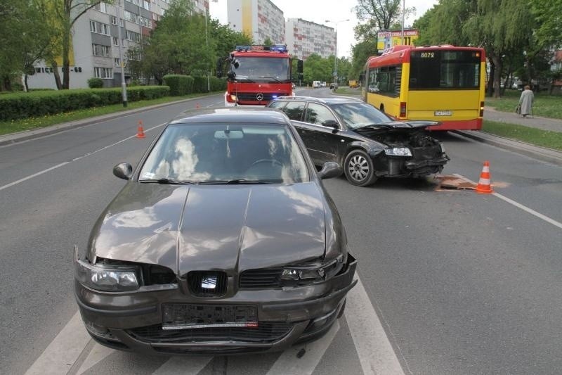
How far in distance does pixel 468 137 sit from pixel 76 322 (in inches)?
624

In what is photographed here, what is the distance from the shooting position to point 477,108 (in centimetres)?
1556

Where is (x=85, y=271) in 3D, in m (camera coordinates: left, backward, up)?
(1.23, -2.96, -0.53)

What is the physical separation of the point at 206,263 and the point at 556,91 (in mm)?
57441

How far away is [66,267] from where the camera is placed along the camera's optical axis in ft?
15.7

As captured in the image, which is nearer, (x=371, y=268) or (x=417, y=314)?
(x=417, y=314)

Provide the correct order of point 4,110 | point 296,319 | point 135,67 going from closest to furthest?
1. point 296,319
2. point 4,110
3. point 135,67

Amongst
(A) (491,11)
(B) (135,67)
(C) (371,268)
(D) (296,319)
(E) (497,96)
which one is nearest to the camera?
(D) (296,319)

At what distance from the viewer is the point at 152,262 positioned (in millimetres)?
2822

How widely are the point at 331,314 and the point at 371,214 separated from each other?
403cm

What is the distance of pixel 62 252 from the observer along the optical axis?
17.1 feet

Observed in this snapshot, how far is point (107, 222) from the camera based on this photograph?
328cm

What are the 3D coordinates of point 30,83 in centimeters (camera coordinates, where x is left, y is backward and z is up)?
(3388, -6353, 1407)

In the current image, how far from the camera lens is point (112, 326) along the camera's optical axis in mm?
2828

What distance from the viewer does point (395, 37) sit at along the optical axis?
44.3 metres

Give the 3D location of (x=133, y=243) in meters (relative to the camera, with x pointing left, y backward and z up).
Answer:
(0.93, -2.97, -0.36)

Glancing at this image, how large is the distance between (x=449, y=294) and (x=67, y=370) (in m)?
3.15

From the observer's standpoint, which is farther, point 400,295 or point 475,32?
point 475,32

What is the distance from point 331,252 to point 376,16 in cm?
6948

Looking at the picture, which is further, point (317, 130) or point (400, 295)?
point (317, 130)

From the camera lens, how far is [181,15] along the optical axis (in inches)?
2596

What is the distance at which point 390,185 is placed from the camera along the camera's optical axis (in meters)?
9.12

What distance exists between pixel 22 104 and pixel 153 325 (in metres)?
21.7
